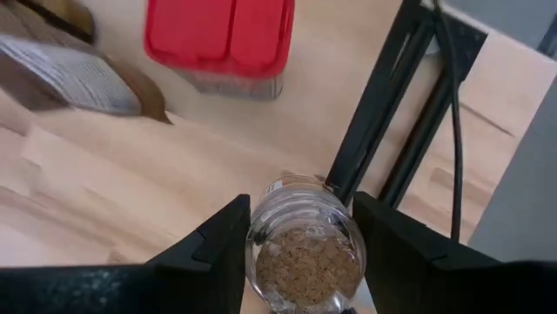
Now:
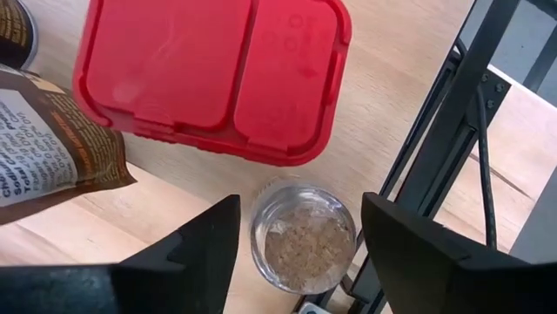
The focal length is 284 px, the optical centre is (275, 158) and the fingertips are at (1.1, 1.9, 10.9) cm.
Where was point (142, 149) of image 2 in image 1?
[180, 103]
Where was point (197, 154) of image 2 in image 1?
[216, 103]
